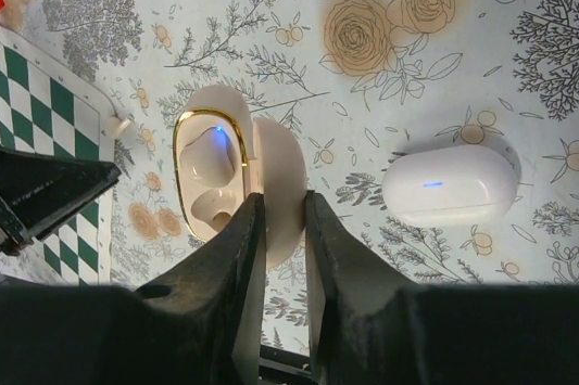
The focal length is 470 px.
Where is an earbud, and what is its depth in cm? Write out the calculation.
Pixel: (204, 158)
Edge pixels: (194, 142), (228, 182)
Size in the image = √((228 - 194)² + (182 - 142)²) = 52 px
Physical size ≈ 1.6 cm
Depth = focal length × physical size / size in the image = 470 × 1.6 / 52 = 14.5 cm
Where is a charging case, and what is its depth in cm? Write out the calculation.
Pixel: (448, 185)
Edge pixels: (383, 198), (516, 176)
Size in the image = √((516 - 383)² + (198 - 176)²) = 135 px
Physical size ≈ 6.6 cm
Depth = focal length × physical size / size in the image = 470 × 6.6 / 135 = 23.0 cm
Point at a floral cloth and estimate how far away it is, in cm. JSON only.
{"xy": [426, 12], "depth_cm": 22.4}
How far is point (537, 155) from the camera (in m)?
0.218
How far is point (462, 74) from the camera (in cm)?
22.5
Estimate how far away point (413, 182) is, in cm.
23.6
